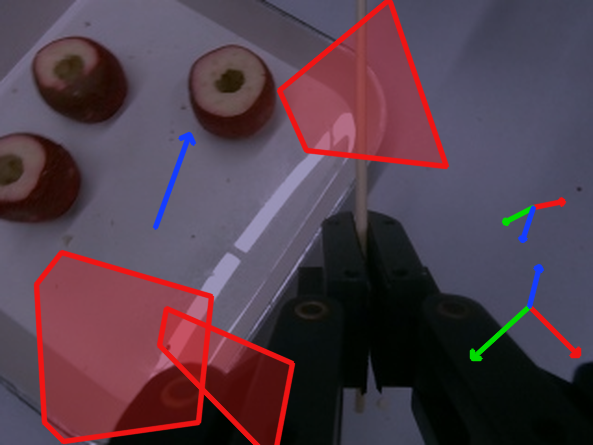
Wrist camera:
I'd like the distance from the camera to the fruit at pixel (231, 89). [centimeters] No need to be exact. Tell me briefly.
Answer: Somewhere near 14 centimeters.
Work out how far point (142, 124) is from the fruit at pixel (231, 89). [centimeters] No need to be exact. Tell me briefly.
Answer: About 4 centimeters apart.
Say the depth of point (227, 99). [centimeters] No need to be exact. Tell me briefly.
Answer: Approximately 14 centimeters.
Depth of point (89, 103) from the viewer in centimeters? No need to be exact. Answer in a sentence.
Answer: That's 15 centimeters.
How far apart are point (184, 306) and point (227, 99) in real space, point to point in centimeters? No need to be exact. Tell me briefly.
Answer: roughly 7 centimeters
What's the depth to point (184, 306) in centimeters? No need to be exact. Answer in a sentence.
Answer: Its depth is about 14 centimeters.
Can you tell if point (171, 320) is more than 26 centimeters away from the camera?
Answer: no
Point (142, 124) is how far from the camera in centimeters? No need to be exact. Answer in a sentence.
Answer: It's about 16 centimeters away.
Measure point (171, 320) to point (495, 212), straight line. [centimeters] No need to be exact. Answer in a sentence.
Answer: I get 12 centimeters.
